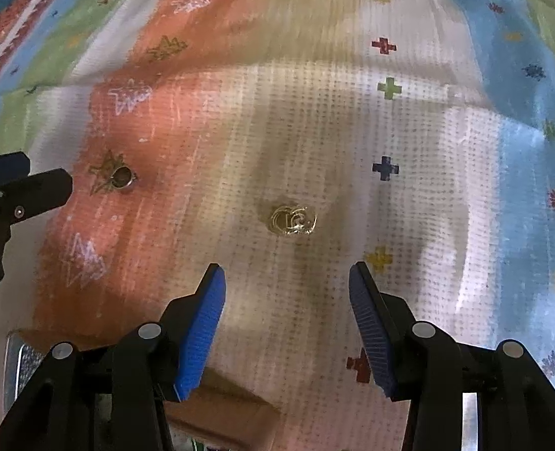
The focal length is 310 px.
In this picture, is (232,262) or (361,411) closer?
(361,411)

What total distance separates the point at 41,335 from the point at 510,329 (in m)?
0.316

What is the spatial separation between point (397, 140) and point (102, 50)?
0.292 meters

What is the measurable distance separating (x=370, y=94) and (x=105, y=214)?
0.656ft

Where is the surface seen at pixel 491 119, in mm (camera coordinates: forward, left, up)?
(167, -146, 70)

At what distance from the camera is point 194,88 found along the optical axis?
0.654 ft

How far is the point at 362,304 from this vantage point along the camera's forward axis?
0.102 meters

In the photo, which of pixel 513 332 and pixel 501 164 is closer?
pixel 513 332

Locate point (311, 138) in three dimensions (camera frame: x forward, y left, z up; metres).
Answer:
(0.193, -0.022, 0.055)

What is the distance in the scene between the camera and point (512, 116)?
17.0cm

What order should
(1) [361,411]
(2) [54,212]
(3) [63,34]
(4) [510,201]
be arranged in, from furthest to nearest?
(3) [63,34] > (2) [54,212] > (4) [510,201] > (1) [361,411]

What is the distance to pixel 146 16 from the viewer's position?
0.824 feet

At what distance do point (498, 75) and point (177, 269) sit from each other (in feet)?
0.929

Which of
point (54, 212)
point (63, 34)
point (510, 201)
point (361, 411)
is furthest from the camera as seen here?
point (63, 34)

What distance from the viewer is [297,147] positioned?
192 millimetres

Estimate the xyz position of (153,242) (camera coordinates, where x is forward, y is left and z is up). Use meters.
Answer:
(0.188, 0.079, -0.012)

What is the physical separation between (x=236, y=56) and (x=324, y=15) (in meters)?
0.089

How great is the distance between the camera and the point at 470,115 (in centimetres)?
16.9

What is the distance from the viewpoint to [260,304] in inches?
6.73

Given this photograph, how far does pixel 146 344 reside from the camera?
2.94 inches

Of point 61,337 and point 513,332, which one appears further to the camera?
point 61,337

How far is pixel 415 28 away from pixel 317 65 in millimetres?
108

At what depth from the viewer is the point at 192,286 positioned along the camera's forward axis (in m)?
0.178
